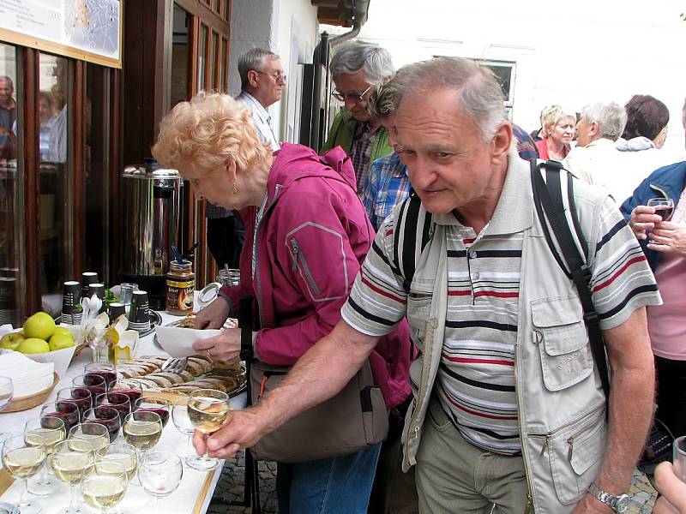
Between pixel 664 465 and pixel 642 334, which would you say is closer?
pixel 664 465

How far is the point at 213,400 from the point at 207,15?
167 inches

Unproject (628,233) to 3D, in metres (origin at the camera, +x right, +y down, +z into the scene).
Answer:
(0.63, -0.05, 1.49)

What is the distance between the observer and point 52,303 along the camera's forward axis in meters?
3.23

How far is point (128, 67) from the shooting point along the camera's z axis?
152 inches

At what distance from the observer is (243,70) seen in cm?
482

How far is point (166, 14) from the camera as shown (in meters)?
3.89

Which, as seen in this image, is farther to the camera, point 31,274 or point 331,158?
point 31,274

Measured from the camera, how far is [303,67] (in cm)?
939

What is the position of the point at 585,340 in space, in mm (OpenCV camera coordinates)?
(552, 191, 1532)

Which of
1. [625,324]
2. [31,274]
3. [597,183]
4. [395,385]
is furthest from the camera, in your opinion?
[597,183]

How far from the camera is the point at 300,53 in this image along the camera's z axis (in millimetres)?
9234

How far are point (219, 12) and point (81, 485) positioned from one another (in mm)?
5015

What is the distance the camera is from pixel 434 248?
166 centimetres

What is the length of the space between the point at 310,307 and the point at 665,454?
2.08 meters

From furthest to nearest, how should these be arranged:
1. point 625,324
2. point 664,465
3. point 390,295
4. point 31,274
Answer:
point 31,274 > point 390,295 > point 625,324 > point 664,465

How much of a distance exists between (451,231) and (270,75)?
3483 mm

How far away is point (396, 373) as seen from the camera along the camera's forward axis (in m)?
2.14

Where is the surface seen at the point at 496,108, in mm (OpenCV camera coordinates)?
(340, -330, 1490)

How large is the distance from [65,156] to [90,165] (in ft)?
0.99

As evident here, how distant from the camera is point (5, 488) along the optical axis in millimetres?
1475

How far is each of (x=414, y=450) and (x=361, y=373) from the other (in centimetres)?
29

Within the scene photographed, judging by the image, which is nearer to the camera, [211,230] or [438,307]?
[438,307]
